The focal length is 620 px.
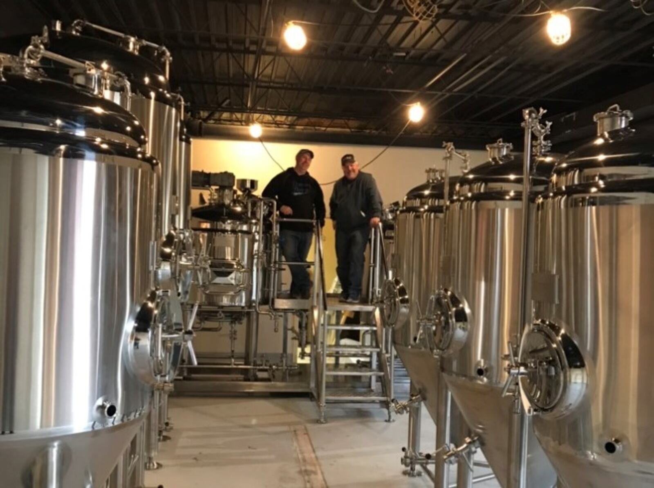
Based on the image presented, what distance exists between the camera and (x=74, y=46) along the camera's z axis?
9.14ft

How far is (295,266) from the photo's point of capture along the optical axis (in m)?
6.36

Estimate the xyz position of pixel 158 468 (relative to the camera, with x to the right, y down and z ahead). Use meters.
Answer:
(-1.10, 1.47, 4.04)

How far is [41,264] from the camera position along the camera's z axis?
1455 millimetres

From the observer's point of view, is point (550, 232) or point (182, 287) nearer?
point (550, 232)

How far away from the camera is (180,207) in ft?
11.4

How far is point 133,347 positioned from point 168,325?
28 centimetres

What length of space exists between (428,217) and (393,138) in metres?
6.01

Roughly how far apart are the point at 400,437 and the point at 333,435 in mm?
538

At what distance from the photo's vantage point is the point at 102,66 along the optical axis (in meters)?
2.75

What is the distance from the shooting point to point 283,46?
6.64 metres

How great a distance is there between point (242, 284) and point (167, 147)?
2.82 metres

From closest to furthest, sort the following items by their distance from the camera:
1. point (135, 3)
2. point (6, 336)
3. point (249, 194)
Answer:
point (6, 336), point (135, 3), point (249, 194)

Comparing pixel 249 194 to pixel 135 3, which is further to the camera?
pixel 249 194

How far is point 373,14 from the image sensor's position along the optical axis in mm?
5336

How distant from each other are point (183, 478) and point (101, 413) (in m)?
2.55

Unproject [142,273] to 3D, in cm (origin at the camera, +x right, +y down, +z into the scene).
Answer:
(-52, 8, 175)

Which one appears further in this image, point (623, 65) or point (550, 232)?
point (623, 65)

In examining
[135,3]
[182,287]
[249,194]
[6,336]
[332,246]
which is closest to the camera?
[6,336]

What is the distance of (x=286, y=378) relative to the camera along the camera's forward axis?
21.2 feet

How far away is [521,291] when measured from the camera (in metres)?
2.01

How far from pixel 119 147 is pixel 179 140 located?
68.8 inches

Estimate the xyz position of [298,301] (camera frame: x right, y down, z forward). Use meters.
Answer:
(-0.28, 0.58, 6.15)
